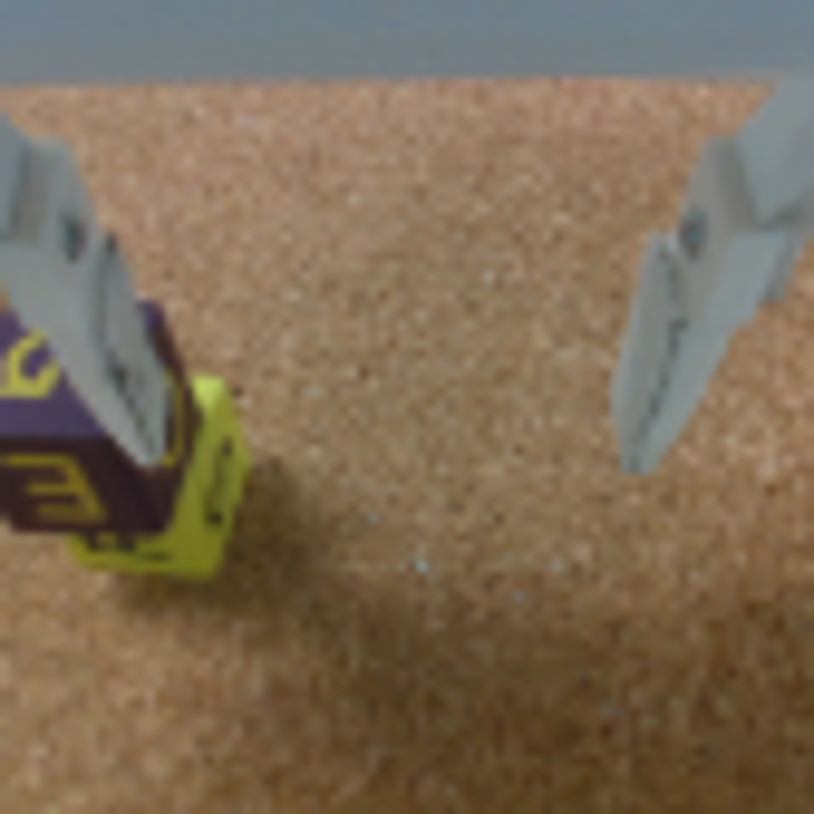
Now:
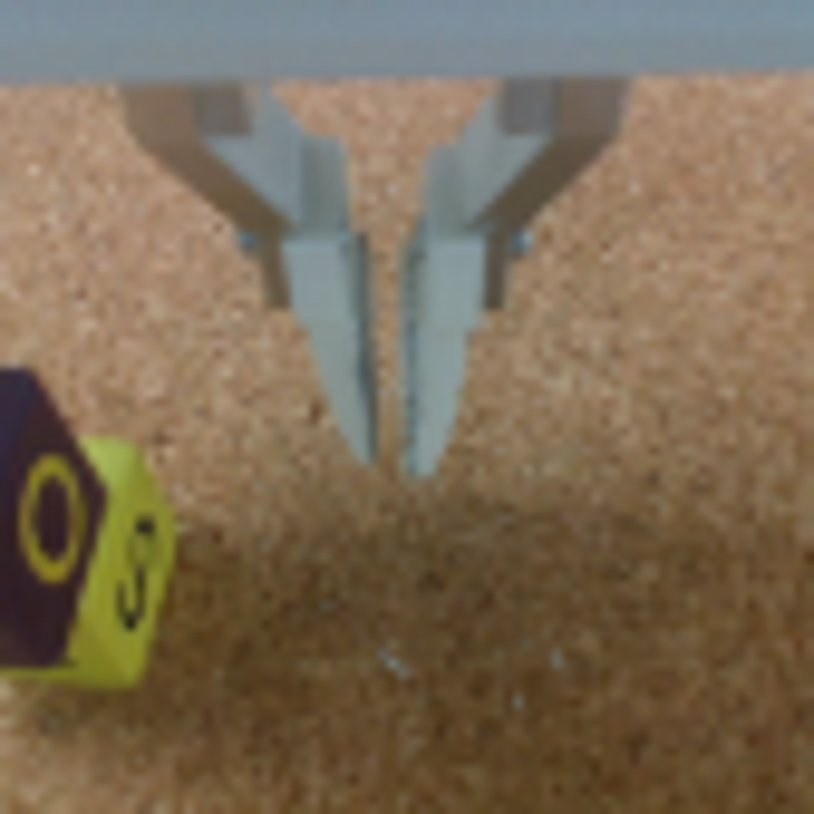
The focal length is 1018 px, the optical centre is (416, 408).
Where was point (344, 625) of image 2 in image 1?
[381, 535]
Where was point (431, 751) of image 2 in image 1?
[449, 630]
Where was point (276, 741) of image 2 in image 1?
[325, 620]
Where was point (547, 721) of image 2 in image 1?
[545, 611]
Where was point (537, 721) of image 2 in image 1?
[537, 611]
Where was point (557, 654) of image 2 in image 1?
[555, 560]
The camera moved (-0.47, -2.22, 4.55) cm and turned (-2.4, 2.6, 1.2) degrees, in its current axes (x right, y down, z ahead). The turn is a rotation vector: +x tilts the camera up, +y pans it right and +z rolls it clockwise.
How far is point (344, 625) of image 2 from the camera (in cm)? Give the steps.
Same point in image 1: (381, 535)
Lens distortion: small
With the camera's turn undone = (381, 535) rotated by (2.4, -2.6, -1.2) degrees = (337, 493)
Parallax in y = 493 − 625 = -132 px
Pixels from centre = 493 − 408 = 85 px
Depth = (focal length × move down − pixels from centre × move ahead) ÷ parallax = (1018 × (-2.22) − 85 × 4.55) ÷ (-132) = (-2259.96 − 386.75) ÷ (-132) = -2646.71 ÷ (-132) = 20.1 cm
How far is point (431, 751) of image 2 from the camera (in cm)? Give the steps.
Same point in image 1: (449, 630)
Lens distortion: small
With the camera's turn undone = (449, 630) rotated by (2.4, -2.6, -1.2) degrees = (407, 585)
Parallax in y = 585 − 751 = -166 px
Pixels from centre = 585 − 408 = 177 px
Depth = (focal length × move down − pixels from centre × move ahead) ÷ parallax = (1018 × (-2.22) − 177 × 4.55) ÷ (-166) = (-2259.96 − 805.35) ÷ (-166) = -3065.31 ÷ (-166) = 18.5 cm
